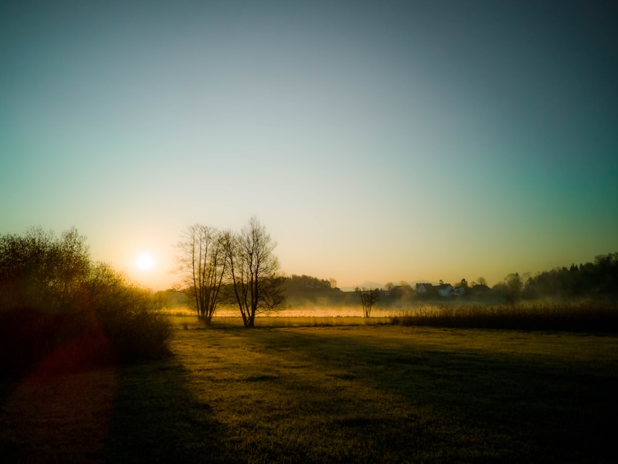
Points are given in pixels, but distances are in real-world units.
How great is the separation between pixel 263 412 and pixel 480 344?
17.2 meters

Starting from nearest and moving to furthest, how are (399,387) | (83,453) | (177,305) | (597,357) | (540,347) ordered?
(83,453) → (399,387) → (597,357) → (540,347) → (177,305)

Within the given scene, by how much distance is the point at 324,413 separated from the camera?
7639 mm

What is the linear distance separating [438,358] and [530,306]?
81.5 feet

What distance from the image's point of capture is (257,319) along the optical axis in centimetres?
4608

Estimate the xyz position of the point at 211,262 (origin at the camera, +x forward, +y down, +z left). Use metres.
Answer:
(47.75, 4.32, 13.49)

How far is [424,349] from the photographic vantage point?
18427mm

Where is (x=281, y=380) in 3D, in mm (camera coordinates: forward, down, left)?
(11049, 4752, 874)

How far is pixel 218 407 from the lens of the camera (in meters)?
8.25

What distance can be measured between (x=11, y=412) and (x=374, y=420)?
26.5 feet

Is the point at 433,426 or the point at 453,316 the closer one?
the point at 433,426

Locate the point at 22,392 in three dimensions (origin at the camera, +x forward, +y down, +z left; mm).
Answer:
(9639, 4471, 7975)

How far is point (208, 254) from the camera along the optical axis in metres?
48.1

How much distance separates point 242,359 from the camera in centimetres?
1540

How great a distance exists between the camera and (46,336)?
1287 cm

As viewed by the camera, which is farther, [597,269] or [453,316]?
[597,269]

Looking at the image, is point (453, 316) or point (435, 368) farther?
point (453, 316)

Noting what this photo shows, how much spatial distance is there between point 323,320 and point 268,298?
754 centimetres

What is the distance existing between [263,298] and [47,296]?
97.5 ft

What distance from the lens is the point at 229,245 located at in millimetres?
45596

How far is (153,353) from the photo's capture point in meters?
15.9

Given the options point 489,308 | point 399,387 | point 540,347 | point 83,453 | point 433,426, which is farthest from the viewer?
point 489,308

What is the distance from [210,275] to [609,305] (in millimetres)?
43470
